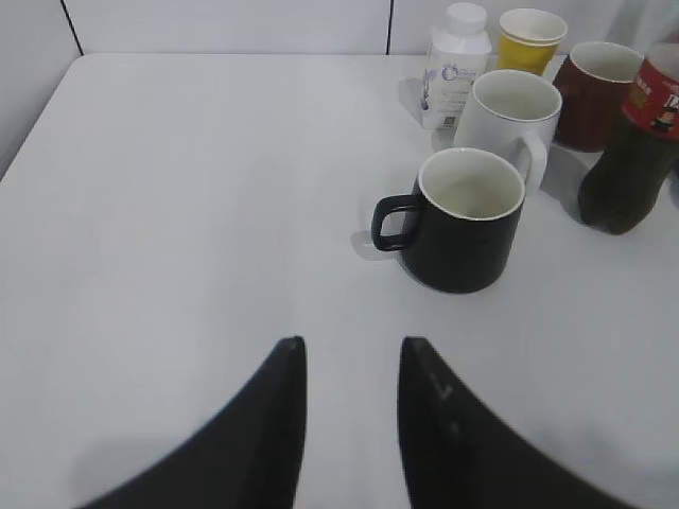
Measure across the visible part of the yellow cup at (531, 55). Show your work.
True size ~ 5.6 cm
Edge pixels: (499, 51), (552, 58)
Size in the image = sqrt((552 - 499)**2 + (58 - 51)**2) = 53 px
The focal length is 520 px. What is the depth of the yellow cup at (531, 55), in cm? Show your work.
Distance from the camera = focal length * true size / size in the image = 520 * 5.6 / 53 = 54.9 cm
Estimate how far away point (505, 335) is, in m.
0.401
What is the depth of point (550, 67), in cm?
66.4
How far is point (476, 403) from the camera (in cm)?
8.8
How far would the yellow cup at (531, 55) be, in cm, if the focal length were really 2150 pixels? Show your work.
Distance from the camera = focal length * true size / size in the image = 2150 * 5.6 / 53 = 227.2 cm
